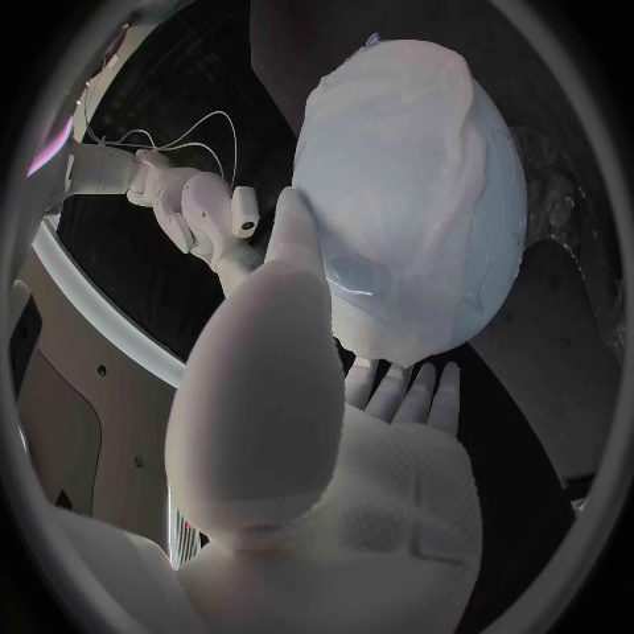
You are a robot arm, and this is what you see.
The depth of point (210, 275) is 0.91 m.
